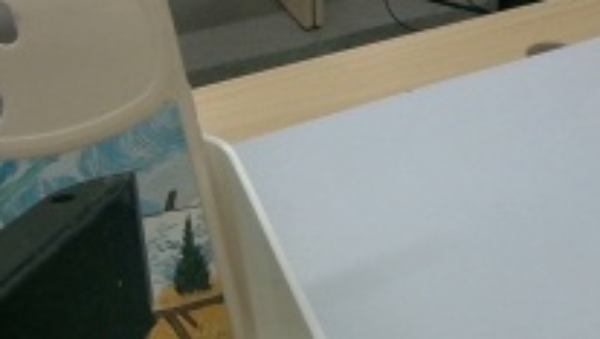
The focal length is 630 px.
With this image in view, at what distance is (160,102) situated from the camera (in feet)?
0.709

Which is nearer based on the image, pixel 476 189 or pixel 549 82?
pixel 476 189

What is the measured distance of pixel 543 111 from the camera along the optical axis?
0.400m

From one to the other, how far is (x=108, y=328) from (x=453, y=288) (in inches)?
9.23

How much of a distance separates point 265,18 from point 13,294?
1.893 m

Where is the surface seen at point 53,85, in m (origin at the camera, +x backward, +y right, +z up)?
(-0.203, -0.074, 0.026)

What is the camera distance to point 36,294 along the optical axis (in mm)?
72

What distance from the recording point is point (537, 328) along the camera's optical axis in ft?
0.901

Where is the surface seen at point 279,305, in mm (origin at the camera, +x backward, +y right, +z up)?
(-204, -6, -43)

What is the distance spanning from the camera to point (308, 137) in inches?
15.28

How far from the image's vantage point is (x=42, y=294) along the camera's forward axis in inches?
2.88

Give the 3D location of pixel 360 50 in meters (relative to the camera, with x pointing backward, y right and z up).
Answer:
(-0.507, 0.050, 0.097)

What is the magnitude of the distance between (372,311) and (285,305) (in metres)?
0.101

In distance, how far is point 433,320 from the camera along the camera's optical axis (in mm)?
282

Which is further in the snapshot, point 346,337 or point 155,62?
point 346,337

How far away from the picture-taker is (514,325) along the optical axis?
0.276 metres

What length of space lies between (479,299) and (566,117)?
0.168 meters

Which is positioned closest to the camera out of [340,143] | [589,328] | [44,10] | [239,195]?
[44,10]

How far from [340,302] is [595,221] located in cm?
14.7

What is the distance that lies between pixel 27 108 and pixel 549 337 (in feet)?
0.739

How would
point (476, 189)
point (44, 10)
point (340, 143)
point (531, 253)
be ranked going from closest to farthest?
point (44, 10) < point (531, 253) < point (476, 189) < point (340, 143)

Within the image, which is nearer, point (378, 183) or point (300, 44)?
point (378, 183)

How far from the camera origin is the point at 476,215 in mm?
330
